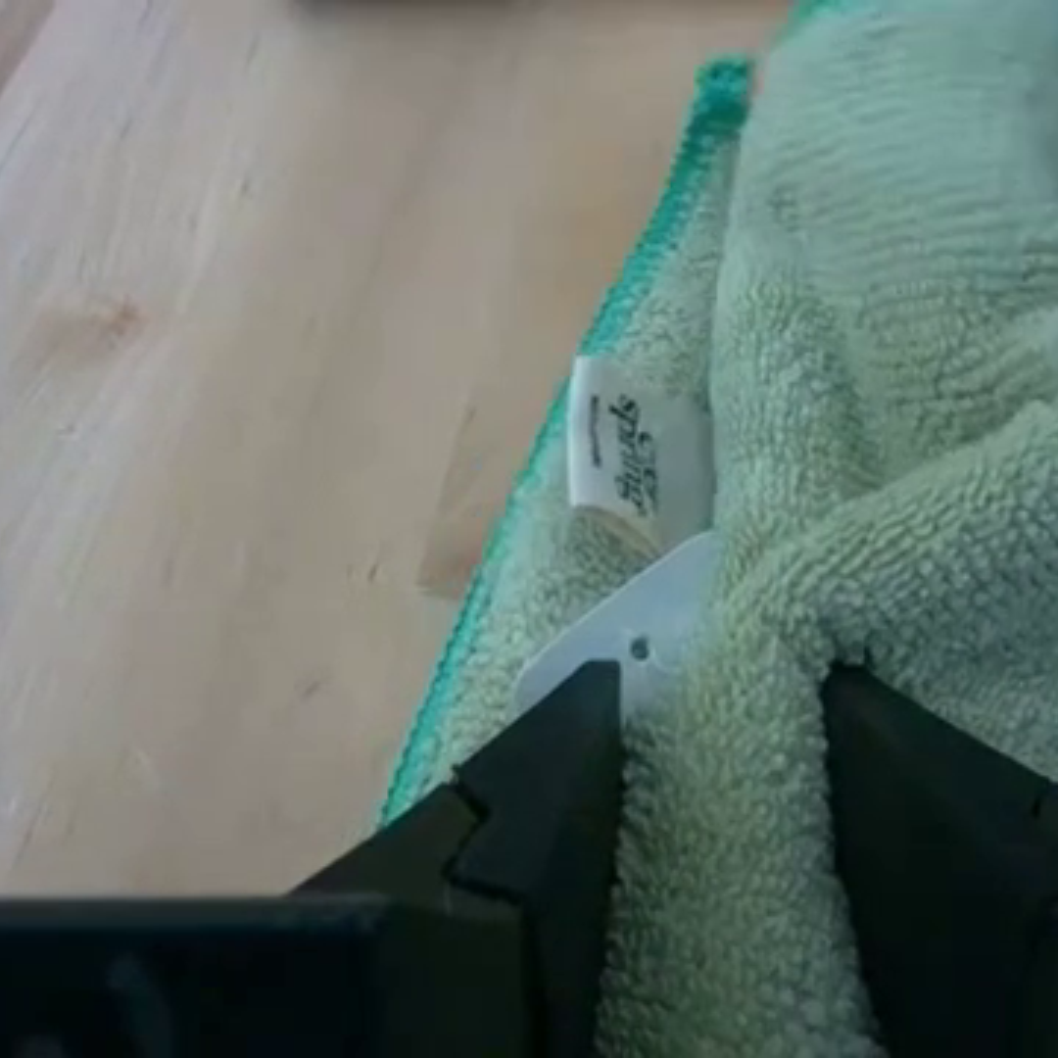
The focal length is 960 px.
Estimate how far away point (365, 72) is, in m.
0.184
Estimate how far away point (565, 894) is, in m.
0.069
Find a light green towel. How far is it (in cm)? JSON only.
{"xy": [894, 289], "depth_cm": 11.7}
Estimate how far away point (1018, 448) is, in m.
0.102
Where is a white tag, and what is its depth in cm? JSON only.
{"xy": [639, 427], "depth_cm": 11.8}
